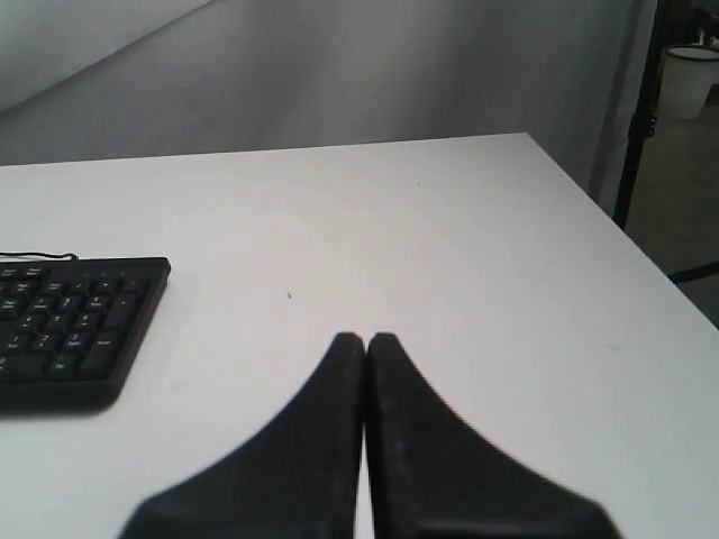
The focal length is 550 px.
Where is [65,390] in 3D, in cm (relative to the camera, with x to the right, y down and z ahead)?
(-17.4, 8.5, 33.1)

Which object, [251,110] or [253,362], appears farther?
[251,110]

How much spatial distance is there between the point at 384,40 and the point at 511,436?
26.80 inches

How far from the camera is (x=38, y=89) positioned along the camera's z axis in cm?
82.5

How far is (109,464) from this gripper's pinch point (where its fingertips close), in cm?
24.9

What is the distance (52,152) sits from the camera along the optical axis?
0.875m

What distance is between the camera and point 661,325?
15.48 inches

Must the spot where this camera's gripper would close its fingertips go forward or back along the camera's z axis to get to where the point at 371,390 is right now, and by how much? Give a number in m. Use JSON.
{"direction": "back", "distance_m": 0.024}

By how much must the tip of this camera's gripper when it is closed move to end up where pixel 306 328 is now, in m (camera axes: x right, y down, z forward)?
(-0.040, 0.025, 0.278)

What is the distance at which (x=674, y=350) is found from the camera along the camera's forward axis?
1.218ft

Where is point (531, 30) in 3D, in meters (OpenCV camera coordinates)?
(0.265, -0.332, 0.855)

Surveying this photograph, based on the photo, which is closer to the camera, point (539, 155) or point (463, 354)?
point (463, 354)

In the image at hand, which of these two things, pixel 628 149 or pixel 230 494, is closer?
pixel 230 494

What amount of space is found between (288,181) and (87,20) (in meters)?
0.429

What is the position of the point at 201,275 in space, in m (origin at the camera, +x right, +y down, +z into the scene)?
(-0.130, 0.023, 0.457)

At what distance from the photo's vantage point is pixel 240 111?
0.884 metres

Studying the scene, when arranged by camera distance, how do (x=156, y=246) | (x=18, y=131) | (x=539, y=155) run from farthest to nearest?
(x=18, y=131) > (x=539, y=155) > (x=156, y=246)

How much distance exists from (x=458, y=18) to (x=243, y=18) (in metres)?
0.320

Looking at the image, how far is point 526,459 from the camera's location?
0.303 meters

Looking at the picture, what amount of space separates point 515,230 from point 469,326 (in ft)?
0.479

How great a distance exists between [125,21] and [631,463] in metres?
0.814

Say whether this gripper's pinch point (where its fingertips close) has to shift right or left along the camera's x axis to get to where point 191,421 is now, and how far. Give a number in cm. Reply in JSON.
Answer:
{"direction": "left", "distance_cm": 10.1}

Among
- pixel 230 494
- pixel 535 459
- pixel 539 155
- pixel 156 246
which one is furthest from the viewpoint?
pixel 539 155

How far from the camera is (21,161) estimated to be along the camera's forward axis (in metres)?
0.876

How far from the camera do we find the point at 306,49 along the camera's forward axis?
846 millimetres

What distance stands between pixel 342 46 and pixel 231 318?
0.570 meters

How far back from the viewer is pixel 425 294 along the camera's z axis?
42.8 cm
